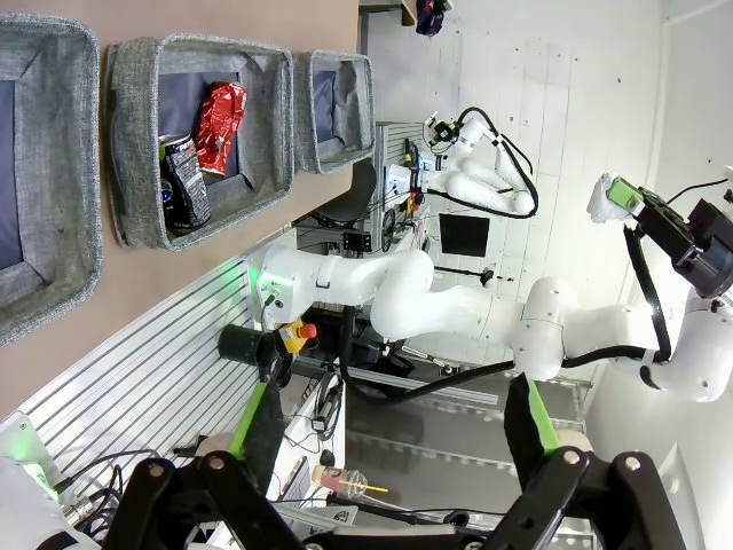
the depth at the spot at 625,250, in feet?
10.0 ft
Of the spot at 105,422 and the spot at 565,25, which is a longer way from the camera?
the spot at 565,25
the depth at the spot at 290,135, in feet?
1.9 ft
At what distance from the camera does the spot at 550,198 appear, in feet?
10.5 ft
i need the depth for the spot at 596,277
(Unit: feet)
10.6 ft
